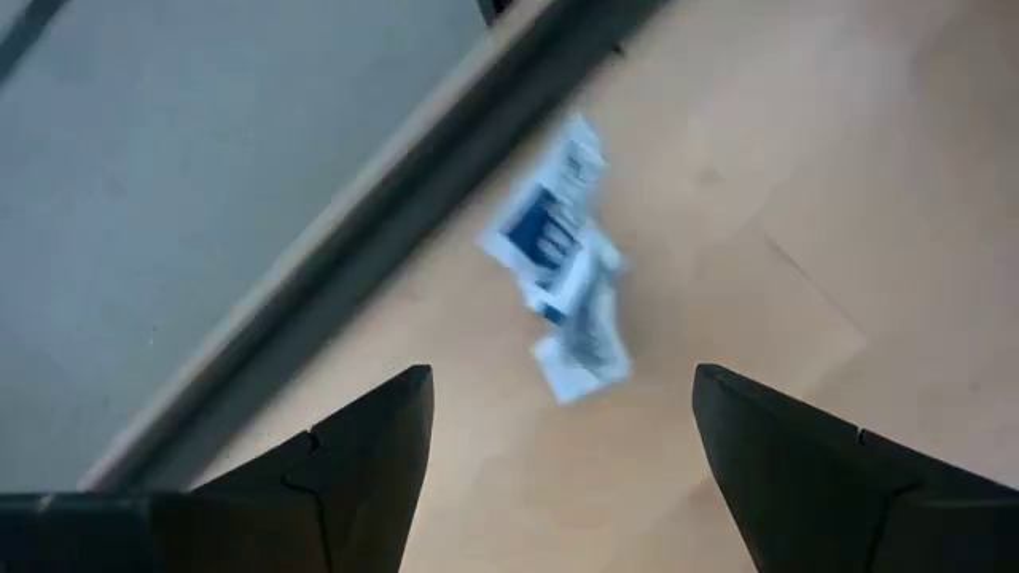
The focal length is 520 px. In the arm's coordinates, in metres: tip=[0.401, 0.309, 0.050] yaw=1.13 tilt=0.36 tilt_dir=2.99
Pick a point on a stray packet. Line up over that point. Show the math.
Stray packet: at (566, 263)
Where the gripper would land: (564, 357)
Offset right in the image ≈ 0.001 m
Offset up in the image ≈ 0.027 m
Image right, in the arm's axes = (cos(yaw), sin(yaw)) = (cos(1.13), sin(1.13)) = (0.427, 0.904)
Image up, in the arm's axes = (-sin(yaw), cos(yaw)) = (-0.904, 0.427)
Move = offset right * image right + offset up * image up = 0.001 * (0.427, 0.904) + 0.027 * (-0.904, 0.427) = (-0.024, 0.012) m
New position = tip + move = (0.401, 0.309) + (-0.024, 0.012) = (0.377, 0.321) m
Distance to move = sqrt((-0.024)^2 + 0.012^2) = 0.027 m
Lined up before the move (within 0.02 m)? 0.027 >= 0.02, so no
